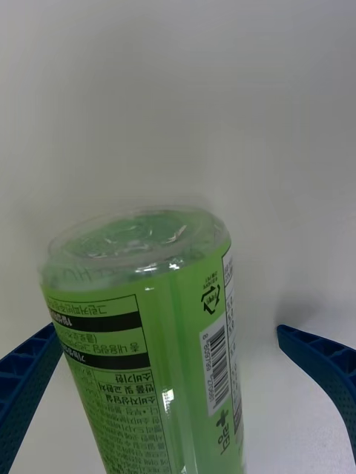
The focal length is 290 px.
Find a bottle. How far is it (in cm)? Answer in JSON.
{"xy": [149, 326], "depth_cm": 7.3}
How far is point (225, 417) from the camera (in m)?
0.099
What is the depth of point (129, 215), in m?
0.127
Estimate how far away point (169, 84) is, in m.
0.105
